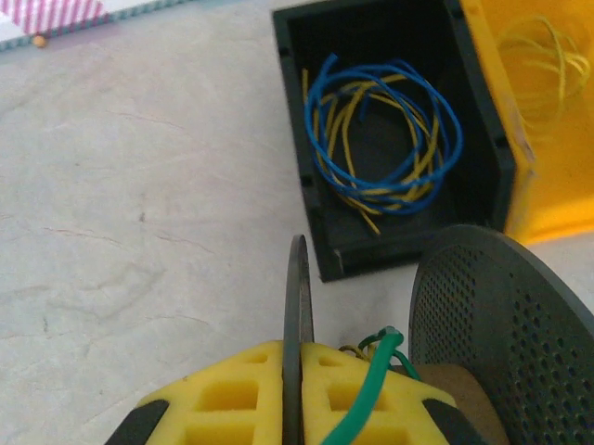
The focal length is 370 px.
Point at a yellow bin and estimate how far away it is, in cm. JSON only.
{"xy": [553, 184], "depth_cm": 27.1}
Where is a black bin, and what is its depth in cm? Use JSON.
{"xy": [425, 32], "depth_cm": 25.4}
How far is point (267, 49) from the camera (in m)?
0.327
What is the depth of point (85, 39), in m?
0.368
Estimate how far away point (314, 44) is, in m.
0.260
